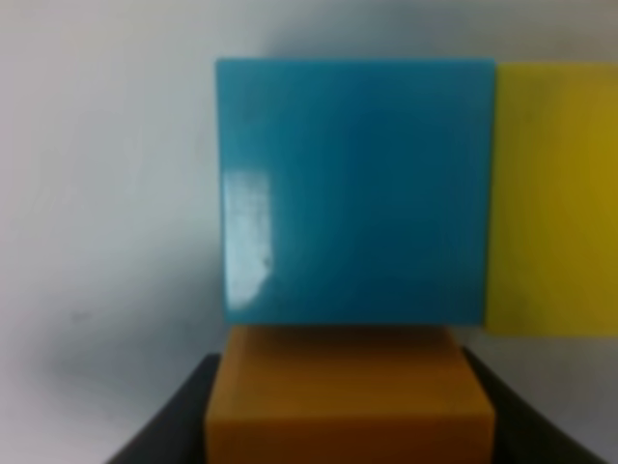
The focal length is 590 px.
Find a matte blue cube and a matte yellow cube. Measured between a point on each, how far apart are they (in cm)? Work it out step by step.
Matte blue cube: pixel (355, 192), depth ≈ 9.1 cm
Matte yellow cube: pixel (557, 198), depth ≈ 9.1 cm
Gap in the image plane ≈ 3.1 cm
Depth gap = 9.1 − 9.1 = 0.0 cm
Total distance = √(gap in the image plane² + depth gap²) = √(3.1² + 0.0²) = 3.1 cm
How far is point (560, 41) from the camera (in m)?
0.134
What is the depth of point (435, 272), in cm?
9.2
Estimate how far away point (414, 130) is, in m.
0.089
